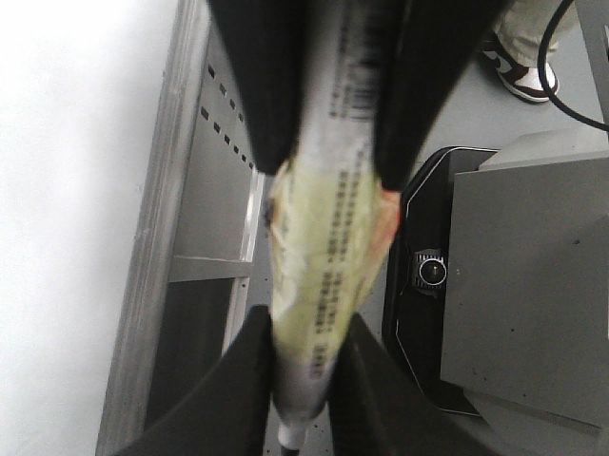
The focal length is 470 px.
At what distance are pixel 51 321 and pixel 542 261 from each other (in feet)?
1.78

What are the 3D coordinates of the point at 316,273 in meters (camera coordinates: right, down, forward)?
(0.002, 0.012, 0.087)

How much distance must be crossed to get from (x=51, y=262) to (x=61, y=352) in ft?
0.13

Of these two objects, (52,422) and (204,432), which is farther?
(52,422)

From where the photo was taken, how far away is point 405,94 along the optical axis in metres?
0.07

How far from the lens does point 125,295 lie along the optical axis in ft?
0.73

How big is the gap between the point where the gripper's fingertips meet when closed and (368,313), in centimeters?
92.7

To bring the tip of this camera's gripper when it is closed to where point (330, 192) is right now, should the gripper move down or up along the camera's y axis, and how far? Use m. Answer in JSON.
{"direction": "up", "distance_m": 0.036}

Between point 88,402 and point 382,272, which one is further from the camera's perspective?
point 382,272

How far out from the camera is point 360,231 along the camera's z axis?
0.277 ft

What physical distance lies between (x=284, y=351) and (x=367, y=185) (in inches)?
1.62

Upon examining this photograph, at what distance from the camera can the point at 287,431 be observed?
110 millimetres

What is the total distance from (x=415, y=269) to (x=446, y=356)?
0.16 metres

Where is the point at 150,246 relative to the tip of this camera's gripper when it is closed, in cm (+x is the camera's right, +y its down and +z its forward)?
(-7.5, -1.5, 11.4)

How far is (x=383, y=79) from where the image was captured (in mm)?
68

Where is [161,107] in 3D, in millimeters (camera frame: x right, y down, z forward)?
(-72, -51, 236)

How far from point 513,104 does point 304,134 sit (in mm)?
1124

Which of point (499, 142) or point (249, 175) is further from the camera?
point (499, 142)

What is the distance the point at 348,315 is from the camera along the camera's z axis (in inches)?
3.78

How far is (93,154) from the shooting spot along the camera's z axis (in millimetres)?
213

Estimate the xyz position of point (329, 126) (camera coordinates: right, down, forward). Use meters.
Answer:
(0.004, -0.013, 0.074)

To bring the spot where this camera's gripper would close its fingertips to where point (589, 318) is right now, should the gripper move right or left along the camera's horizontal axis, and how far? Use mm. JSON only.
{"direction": "right", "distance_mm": 291}

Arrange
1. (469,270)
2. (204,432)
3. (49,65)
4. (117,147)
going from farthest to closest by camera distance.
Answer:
(469,270) → (117,147) → (49,65) → (204,432)

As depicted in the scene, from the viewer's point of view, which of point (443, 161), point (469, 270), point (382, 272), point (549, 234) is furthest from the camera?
point (382, 272)

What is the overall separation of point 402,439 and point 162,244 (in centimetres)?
18.9

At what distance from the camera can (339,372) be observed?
9.4 cm

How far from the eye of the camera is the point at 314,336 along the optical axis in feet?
0.31
